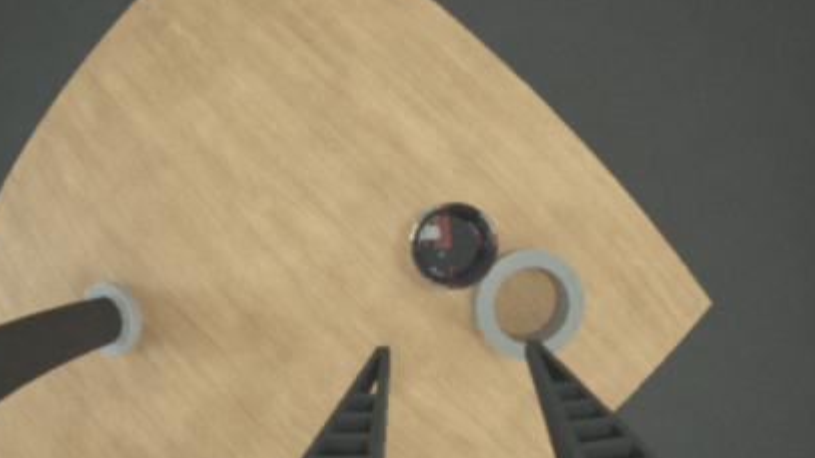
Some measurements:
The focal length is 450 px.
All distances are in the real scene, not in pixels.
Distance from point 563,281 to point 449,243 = 121 millimetres
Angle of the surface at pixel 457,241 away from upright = 90°
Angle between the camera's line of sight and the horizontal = 88°
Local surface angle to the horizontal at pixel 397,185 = 0°
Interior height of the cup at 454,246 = 84 millimetres
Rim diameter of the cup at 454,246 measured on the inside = 72 millimetres
